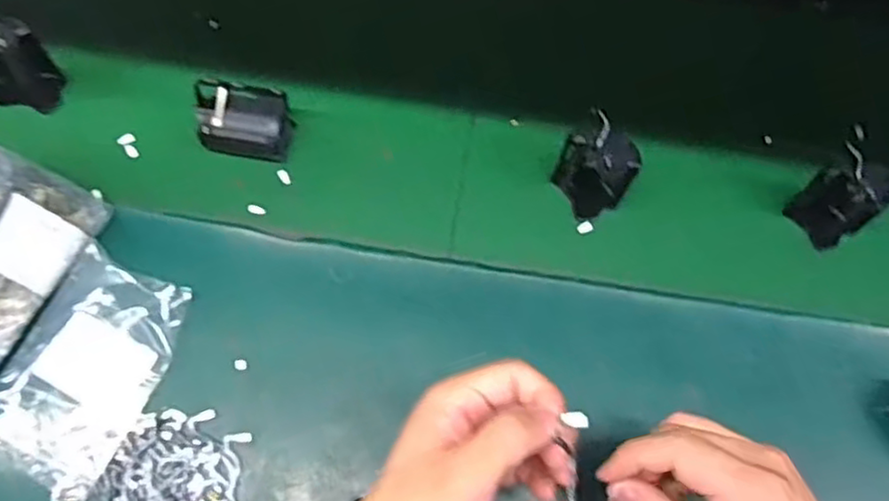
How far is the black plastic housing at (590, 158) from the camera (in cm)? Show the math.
Edge pixels: (633, 141), (571, 208)
Real size ≈ 6.8 cm
Size in pixels = √((633 − 571)² + (208 − 141)²) = 91 px
Focal length ≈ 680 px
Distance from the camera = focal length × real size / size in pixels = 680 × 6.8 / 91 = 50.8 cm
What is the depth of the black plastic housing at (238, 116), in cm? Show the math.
Edge pixels: (196, 124), (294, 124)
Real size ≈ 7.6 cm
Size in pixels = 294 − 196 = 98 px
Distance from the camera = focal length × real size / size in pixels = 680 × 7.6 / 98 = 52.7 cm
